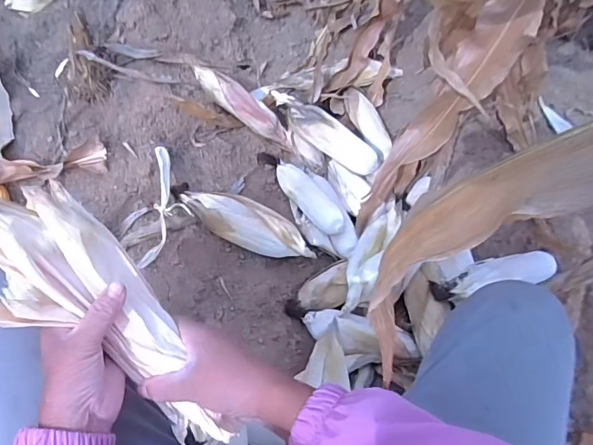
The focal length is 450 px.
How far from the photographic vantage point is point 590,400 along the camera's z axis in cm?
94.3

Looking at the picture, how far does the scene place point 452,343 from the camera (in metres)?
0.556

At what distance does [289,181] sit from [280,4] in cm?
76.6

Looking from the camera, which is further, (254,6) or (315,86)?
(254,6)

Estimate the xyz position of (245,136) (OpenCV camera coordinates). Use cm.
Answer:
(-13.4, -21.8, 113.6)

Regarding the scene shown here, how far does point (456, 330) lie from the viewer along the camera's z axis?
1.844 ft

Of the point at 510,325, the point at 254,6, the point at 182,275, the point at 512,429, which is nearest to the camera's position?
the point at 512,429

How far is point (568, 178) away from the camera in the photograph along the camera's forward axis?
0.622ft

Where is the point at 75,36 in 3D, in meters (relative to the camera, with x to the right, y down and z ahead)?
(-0.504, -0.424, 0.960)

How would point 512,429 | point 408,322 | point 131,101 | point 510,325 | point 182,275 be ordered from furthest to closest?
point 131,101 → point 408,322 → point 182,275 → point 510,325 → point 512,429

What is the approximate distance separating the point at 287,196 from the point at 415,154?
293 mm

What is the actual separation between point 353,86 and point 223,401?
105.3 cm

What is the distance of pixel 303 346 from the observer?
891 millimetres

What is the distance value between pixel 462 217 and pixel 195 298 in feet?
2.264

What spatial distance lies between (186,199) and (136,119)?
0.249 m

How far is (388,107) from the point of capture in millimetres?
1294

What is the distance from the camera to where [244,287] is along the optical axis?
92.4 centimetres

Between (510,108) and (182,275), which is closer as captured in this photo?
(182,275)

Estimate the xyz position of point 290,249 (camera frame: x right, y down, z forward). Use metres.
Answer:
(-0.018, 0.056, 0.949)

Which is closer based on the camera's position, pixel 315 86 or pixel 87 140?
pixel 87 140

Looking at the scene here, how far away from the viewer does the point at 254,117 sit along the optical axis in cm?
111.7

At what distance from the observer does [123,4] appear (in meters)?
1.218

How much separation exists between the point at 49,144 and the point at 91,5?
1.687 feet
